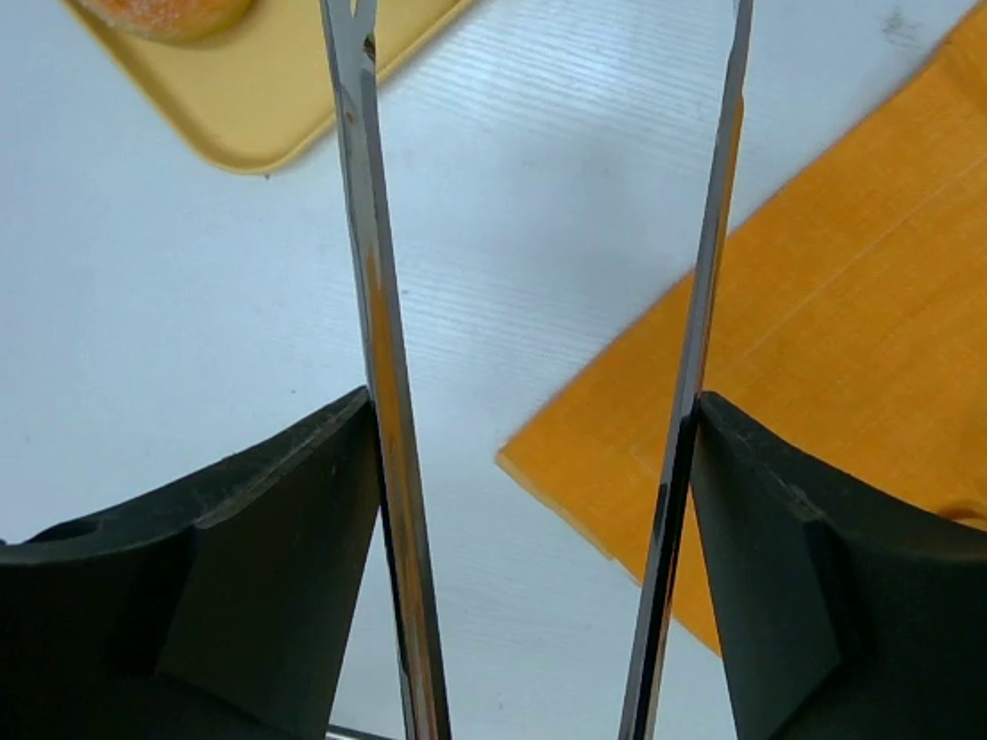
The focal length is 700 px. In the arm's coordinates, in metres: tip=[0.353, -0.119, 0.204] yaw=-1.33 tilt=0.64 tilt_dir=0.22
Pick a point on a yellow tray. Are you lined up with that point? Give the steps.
Yellow tray: pixel (269, 106)
Going straight down, the gripper lands at: (550, 264)
Error right in the picture ≈ -0.126 m
Error up in the picture ≈ 0.072 m
Picture right, in the arm's axes = (cos(yaw), sin(yaw)) = (cos(-1.33), sin(-1.33)) = (0.238, -0.971)
Picture up, in the arm's axes = (-sin(yaw), cos(yaw)) = (0.971, 0.238)
Move = error right × picture right + error up × picture up = -0.126 × (0.238, -0.971) + 0.072 × (0.971, 0.238) = (0.040, 0.139) m
New position = tip + move = (0.353, -0.119) + (0.040, 0.139) = (0.393, 0.020) m
Distance to move = √(0.040² + 0.139²) = 0.145 m
Lined up (within 0.02 m)? 0.145 ≥ 0.02, so no
